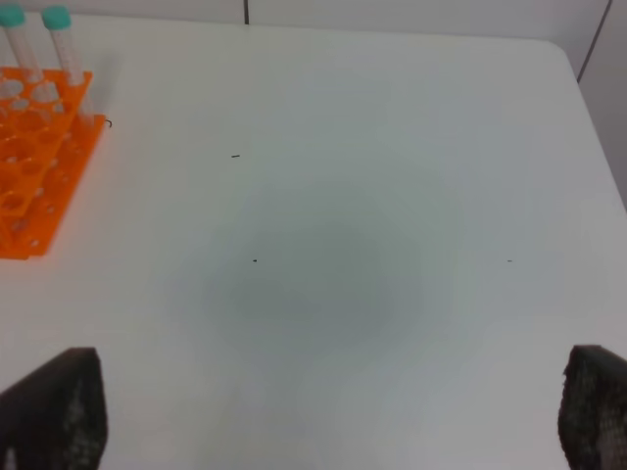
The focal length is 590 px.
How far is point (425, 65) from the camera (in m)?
0.666
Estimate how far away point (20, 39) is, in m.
0.469
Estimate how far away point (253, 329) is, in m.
0.430
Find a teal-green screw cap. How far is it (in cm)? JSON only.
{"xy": [55, 17], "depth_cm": 48.0}
